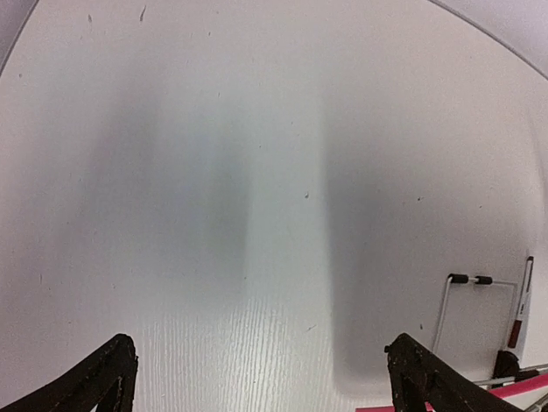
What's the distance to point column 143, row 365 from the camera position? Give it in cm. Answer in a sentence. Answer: From where the picture was taken, point column 143, row 365 is about 21.0 cm away.
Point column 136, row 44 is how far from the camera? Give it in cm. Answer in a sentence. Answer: The estimated depth of point column 136, row 44 from the camera is 25.3 cm.
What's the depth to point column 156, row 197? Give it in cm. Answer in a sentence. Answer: The scene depth at point column 156, row 197 is 23.6 cm.
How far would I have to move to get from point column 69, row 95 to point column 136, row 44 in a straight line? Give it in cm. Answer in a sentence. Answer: The distance of point column 69, row 95 from point column 136, row 44 is about 8.6 cm.
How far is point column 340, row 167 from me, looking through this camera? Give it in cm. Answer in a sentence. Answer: Looking through the camera, point column 340, row 167 is about 28.0 cm away.
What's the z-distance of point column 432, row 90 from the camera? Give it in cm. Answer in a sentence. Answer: The estimated depth of point column 432, row 90 from the camera is 33.4 cm.
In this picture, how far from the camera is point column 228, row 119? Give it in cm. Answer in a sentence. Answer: The camera sees point column 228, row 119 at a depth of 26.2 cm.
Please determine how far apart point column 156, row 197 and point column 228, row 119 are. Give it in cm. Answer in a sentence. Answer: Point column 228, row 119 lies at a distance from point column 156, row 197 of about 9.5 cm.
